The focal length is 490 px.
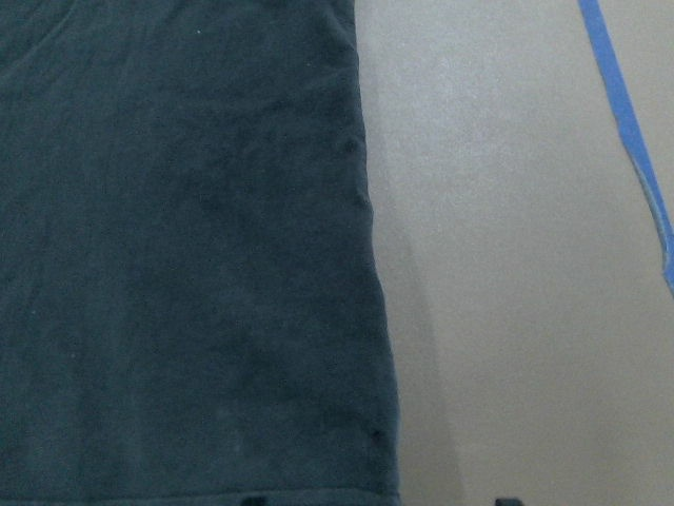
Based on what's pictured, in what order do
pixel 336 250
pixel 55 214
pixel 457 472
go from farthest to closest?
pixel 55 214
pixel 336 250
pixel 457 472

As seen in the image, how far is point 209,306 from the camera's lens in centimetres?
21.8

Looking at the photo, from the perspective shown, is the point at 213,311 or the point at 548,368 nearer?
the point at 548,368

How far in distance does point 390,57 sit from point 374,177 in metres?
0.07

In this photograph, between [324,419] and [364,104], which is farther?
[364,104]

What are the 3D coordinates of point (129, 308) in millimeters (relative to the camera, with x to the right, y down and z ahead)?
(-96, 26, 223)

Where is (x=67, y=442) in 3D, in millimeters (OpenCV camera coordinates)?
(-114, 80, 204)

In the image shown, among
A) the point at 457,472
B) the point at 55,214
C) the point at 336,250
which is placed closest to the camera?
the point at 457,472

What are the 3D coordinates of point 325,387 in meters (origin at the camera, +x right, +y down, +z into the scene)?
(-0.005, 0.054, 0.194)

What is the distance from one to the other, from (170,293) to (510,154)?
0.17 m

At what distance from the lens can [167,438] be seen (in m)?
0.20

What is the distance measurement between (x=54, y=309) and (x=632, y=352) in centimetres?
25.3

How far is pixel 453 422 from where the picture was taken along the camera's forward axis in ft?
0.63

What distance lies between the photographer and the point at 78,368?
0.22m

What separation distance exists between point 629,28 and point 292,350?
0.23m

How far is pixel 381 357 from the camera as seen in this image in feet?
0.63

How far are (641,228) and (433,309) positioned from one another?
0.10 m

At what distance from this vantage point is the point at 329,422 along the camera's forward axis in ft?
0.62

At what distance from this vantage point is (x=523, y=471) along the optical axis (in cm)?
18.3

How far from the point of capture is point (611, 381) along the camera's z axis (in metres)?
0.19

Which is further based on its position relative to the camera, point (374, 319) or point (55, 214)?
point (55, 214)

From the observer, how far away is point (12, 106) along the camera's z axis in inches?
10.60

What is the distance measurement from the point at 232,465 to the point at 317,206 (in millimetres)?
115
